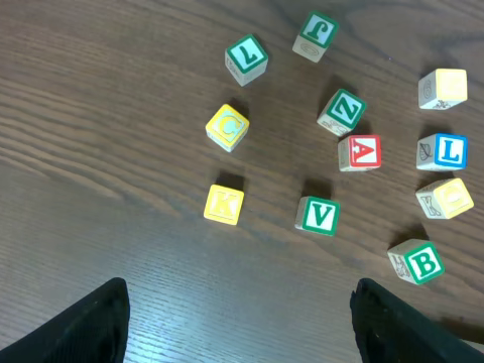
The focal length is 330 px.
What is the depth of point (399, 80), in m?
0.34
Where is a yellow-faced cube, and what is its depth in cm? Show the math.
Pixel: (228, 126)
Edge pixels: (215, 142), (239, 113)
Apparent span = √((239 - 215)² + (142 - 113)²) = 38 px
Real span ≈ 3.4 cm
Distance from the camera = focal length · real span / apparent span = 330 · 3.4 / 38 = 29.5 cm
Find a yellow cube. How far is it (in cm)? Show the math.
Pixel: (445, 200)
Edge pixels: (437, 183), (453, 216)
Apparent span = √((453 - 437)² + (216 - 183)²) = 37 px
Real span ≈ 3.4 cm
Distance from the camera = focal length · real span / apparent span = 330 · 3.4 / 37 = 30.3 cm
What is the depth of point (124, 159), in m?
0.32
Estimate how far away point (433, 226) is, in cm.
32.4
